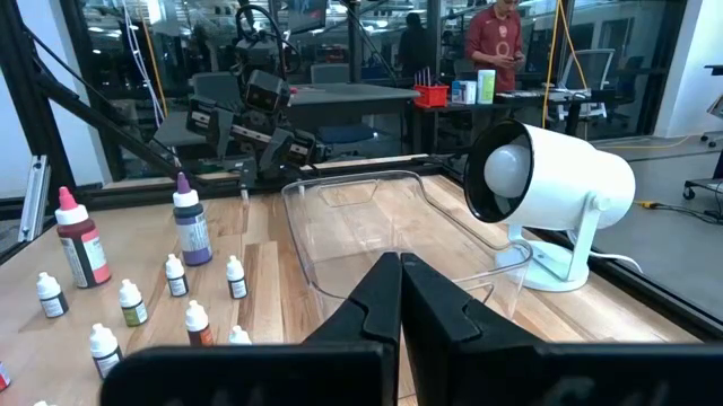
> Viewing this image upside down (turned, not mirrored), which side of the white-capped bottle seen at (x=174, y=266) is the small bottle seen at (x=53, y=303) on, left or right?
right
> If this image were projected onto a thin screen and watched from in front of the screen, would the small bottle seen at (x=53, y=303) appear to the right or left of the white-capped bottle seen at (x=174, y=266)?
left
